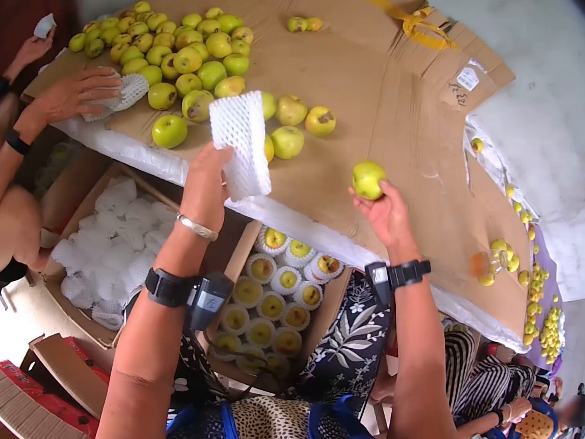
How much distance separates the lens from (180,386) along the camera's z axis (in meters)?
0.266

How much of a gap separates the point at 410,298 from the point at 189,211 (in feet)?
1.067

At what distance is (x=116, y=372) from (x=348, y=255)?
41.2cm

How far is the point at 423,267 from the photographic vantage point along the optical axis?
1.093ft

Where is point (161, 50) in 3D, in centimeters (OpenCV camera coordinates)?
(-28.3, -38.4, 39.2)

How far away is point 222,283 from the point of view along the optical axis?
0.793 ft

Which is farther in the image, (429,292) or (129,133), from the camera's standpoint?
(129,133)

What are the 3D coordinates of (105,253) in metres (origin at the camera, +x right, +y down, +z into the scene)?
(-0.452, 0.076, 0.465)

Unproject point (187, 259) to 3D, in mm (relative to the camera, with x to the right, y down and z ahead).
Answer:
(-106, 40, 229)

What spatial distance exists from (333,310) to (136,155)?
0.557 metres

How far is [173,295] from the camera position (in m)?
0.221

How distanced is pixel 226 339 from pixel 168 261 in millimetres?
401

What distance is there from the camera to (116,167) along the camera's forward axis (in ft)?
1.654

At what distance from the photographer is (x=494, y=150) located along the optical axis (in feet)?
2.600

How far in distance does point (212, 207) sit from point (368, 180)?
23.1 centimetres

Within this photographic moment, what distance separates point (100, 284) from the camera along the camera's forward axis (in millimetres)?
473

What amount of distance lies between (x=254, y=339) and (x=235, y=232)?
0.295 meters

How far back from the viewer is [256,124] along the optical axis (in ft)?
0.864

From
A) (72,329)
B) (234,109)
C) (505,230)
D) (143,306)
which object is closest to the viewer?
(143,306)

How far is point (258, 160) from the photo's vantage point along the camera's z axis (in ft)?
0.911

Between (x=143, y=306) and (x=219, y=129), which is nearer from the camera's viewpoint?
(x=143, y=306)

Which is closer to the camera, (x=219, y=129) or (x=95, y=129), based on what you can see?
(x=219, y=129)

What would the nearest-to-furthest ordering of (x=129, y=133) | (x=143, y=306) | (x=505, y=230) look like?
(x=143, y=306) → (x=129, y=133) → (x=505, y=230)
